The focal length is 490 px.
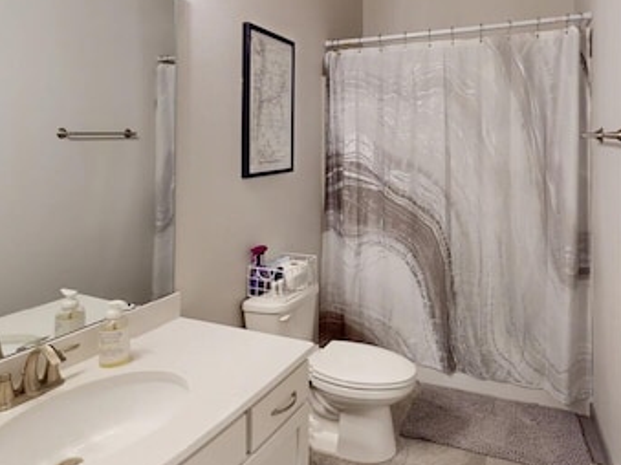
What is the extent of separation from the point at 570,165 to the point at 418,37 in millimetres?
1025

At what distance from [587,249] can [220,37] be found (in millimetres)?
1876

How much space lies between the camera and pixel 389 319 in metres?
2.73

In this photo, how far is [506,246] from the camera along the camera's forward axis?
2.43 meters

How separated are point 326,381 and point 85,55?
4.60 ft

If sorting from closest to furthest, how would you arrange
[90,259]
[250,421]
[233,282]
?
[250,421]
[90,259]
[233,282]

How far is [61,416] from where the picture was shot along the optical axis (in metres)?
1.22

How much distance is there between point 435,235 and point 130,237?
1.58m

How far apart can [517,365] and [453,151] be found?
116 cm

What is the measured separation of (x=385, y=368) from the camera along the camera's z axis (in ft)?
6.60

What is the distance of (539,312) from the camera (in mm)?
2368

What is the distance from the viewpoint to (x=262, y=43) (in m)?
2.17

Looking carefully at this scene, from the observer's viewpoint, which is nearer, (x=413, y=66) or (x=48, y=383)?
(x=48, y=383)

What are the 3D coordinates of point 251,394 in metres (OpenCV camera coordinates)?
(-0.14, 0.40, 1.21)

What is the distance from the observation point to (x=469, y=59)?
245 centimetres

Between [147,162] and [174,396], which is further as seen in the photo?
[147,162]

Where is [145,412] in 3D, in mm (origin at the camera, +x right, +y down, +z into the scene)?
(-423, 472, 1301)

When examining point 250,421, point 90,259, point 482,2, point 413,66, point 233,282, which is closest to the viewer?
point 250,421

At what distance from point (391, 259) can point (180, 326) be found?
1.38 m

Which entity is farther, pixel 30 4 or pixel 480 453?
pixel 480 453

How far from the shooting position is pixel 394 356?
6.98 feet

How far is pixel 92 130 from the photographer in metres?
1.47

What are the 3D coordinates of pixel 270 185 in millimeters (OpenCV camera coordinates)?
(-176, -214, 2317)
